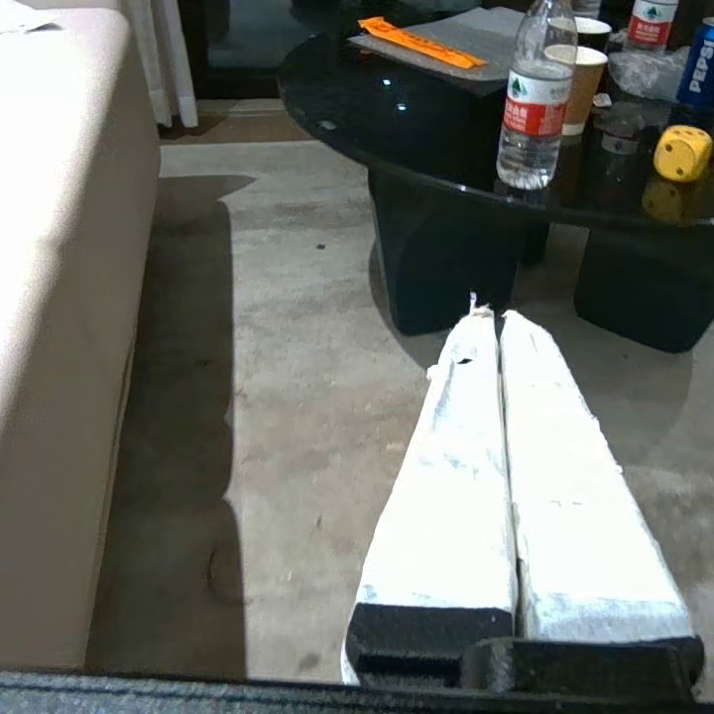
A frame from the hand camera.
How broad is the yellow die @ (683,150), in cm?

about 5.8 centimeters

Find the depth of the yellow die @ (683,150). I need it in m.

about 0.725 meters

